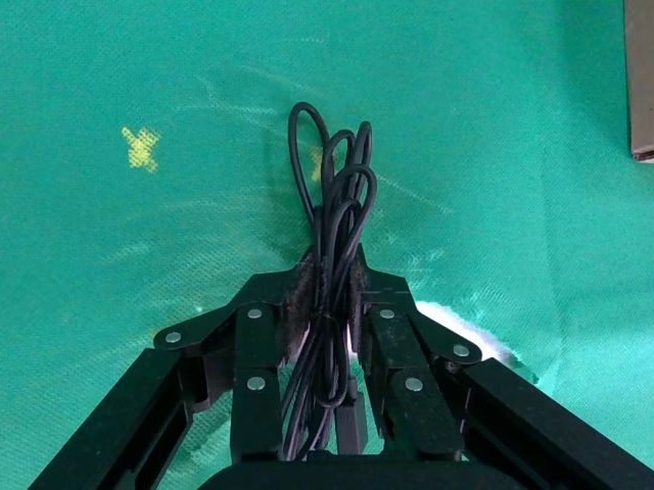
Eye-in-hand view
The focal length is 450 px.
nearer the camera? the surface at column 516, row 99 or the surface at column 212, row 137
the surface at column 212, row 137

nearer the camera? the surface at column 544, row 411 or the surface at column 206, row 256
the surface at column 544, row 411

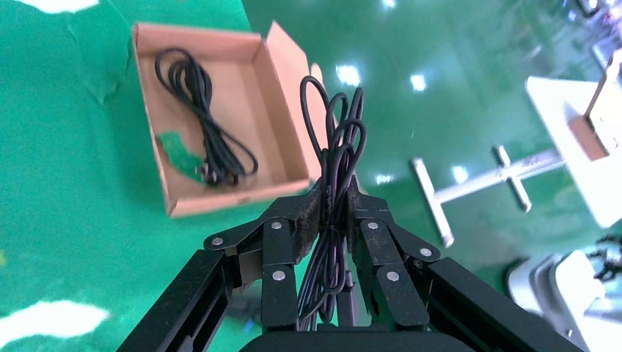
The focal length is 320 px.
nearer the camera? the box @ column 275, row 110 or the green scrap @ column 172, row 143
the green scrap

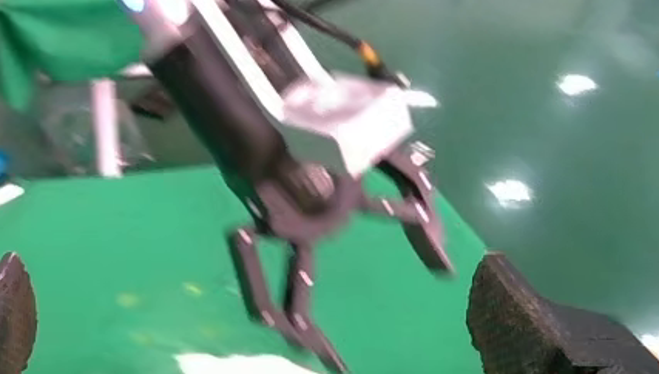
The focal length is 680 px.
nearer the camera? the surface at column 398, row 359 or the surface at column 263, row 107
the surface at column 263, row 107

